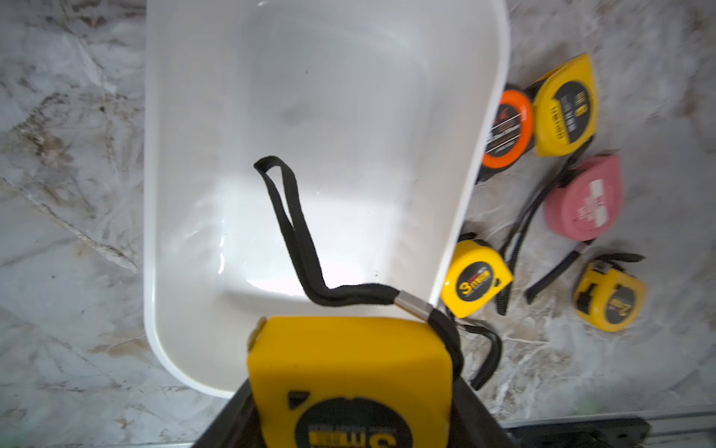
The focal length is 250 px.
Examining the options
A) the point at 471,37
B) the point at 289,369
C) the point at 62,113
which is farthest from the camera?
the point at 62,113

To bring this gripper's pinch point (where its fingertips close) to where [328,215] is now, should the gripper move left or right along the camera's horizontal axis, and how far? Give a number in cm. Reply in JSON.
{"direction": "left", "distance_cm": 2.0}

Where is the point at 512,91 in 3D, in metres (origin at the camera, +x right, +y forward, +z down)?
(0.100, 0.158, -0.084)

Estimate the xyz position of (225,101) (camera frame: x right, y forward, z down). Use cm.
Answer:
(-8.6, 16.9, -8.3)

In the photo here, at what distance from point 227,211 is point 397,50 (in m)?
0.162

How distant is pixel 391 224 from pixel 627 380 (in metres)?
0.365

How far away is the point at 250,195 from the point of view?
0.609 ft

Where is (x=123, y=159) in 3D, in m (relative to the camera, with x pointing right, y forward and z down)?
(-0.157, 0.171, -0.047)

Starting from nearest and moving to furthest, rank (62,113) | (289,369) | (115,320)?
(289,369) < (62,113) < (115,320)

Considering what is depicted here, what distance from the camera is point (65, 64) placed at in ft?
0.504

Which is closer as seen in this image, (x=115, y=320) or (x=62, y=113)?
(x=62, y=113)

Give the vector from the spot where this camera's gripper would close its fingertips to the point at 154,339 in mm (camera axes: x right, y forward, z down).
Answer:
(-112, 46, 5)

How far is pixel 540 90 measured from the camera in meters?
0.175

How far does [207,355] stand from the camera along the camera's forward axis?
0.543 feet

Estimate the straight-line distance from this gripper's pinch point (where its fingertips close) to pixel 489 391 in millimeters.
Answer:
262

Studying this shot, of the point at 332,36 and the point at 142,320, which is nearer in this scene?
the point at 332,36

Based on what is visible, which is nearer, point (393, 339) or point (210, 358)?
point (393, 339)

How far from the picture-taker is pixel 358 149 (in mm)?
189

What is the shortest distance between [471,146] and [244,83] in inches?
5.87

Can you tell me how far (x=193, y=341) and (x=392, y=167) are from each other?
7.11 inches

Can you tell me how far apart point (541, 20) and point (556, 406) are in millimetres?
375

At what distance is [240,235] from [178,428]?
0.190 meters

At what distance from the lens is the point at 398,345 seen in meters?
0.067

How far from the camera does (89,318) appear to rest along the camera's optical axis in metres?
0.196

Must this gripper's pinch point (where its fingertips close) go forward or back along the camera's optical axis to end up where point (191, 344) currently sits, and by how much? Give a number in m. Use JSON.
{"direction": "forward", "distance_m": 0.068}

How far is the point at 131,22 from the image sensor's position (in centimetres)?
15.3

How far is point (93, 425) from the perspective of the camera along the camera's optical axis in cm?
22.1
